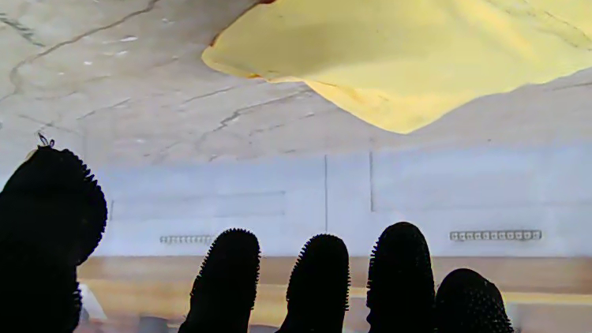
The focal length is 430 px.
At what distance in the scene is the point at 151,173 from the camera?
564 millimetres

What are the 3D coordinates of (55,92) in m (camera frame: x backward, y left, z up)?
(-0.274, 0.155, 0.047)

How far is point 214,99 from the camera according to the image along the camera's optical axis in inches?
11.49

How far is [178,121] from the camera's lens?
345mm

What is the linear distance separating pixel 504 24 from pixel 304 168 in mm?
328

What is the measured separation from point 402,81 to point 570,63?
0.082 metres

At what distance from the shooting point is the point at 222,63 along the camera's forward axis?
0.227 m

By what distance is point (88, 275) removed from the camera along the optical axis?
1.871ft

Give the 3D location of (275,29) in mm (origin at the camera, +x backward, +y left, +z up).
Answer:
(-192, 9, 58)

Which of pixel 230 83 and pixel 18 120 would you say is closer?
pixel 230 83

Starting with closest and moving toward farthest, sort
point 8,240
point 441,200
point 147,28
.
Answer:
1. point 8,240
2. point 147,28
3. point 441,200

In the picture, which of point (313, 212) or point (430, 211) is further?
point (313, 212)

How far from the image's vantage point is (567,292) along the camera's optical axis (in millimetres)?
395

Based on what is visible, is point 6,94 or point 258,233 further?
point 258,233

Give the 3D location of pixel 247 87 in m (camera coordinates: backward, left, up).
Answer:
(-0.268, 0.030, 0.048)

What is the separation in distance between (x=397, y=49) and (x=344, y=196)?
0.283 meters

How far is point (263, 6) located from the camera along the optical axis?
176 mm

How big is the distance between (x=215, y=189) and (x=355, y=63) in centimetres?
34.4

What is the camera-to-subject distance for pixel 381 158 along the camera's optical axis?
0.479 metres

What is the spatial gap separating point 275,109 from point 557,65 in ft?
0.551

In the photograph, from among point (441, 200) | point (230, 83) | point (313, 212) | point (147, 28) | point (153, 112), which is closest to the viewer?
point (147, 28)

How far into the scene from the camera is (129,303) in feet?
1.787

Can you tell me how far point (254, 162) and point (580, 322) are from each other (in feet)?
1.188
